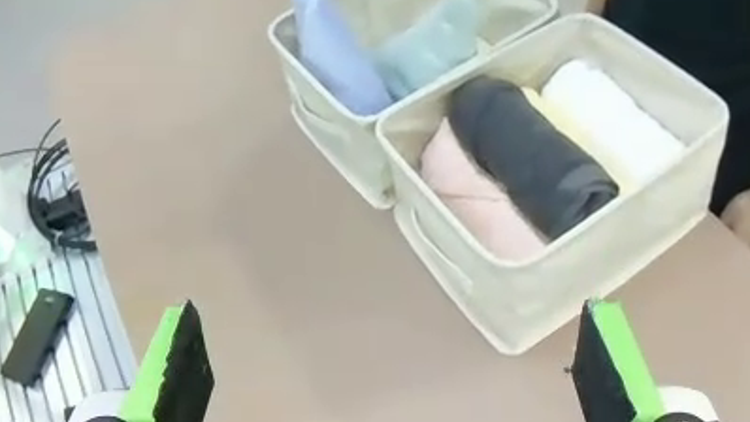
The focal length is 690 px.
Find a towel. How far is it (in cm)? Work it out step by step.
Position in the image: (547, 174)
Opposite edges: (498, 181), (552, 126)
Size in pixels = √((552 − 498)² + (181 − 126)²) = 77 px
Actual size ≈ 7.1 cm
Distance = focal length × actual size ÷ size in pixels = 690 × 7.1 ÷ 77 = 63.6 cm
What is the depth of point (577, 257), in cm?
54.8
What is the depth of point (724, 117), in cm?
57.6
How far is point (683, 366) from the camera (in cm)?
57.0
